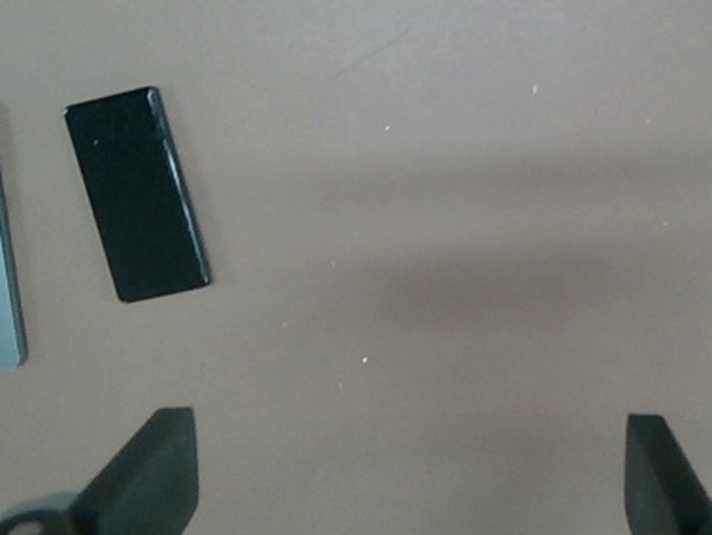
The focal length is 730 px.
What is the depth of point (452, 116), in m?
0.56
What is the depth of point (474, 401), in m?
0.59
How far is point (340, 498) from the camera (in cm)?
60.4
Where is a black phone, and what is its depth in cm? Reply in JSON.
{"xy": [138, 191], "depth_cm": 55.7}
